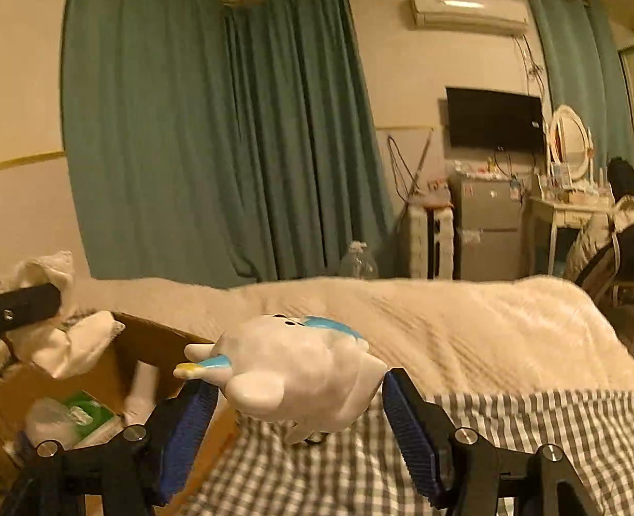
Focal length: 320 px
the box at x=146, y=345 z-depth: 0.378 m.
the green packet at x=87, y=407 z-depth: 0.294 m.
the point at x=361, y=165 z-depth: 2.186 m.
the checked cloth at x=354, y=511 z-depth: 0.242 m.
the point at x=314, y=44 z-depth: 2.028 m.
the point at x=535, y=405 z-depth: 0.294 m.
